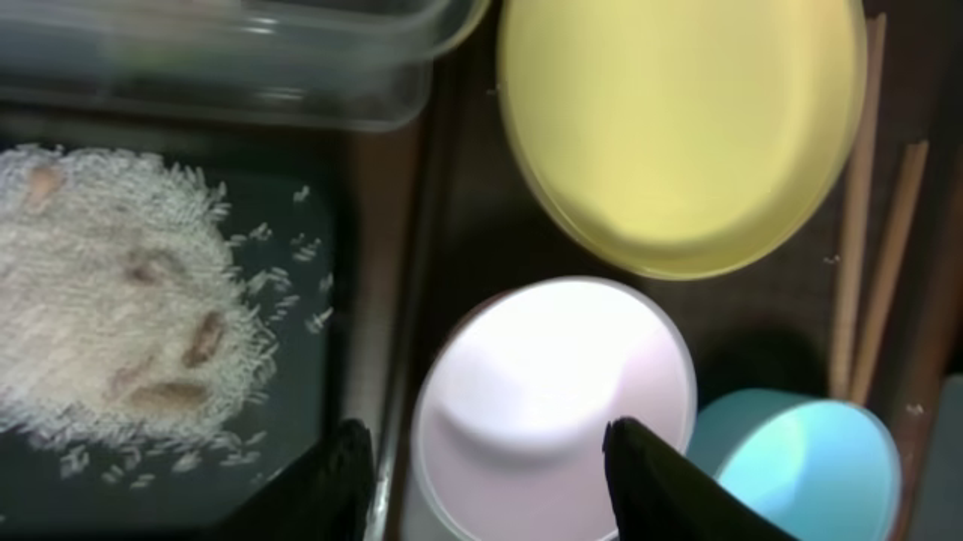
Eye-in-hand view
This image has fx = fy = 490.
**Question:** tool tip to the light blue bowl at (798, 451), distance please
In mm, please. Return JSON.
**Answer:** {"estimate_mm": 270}

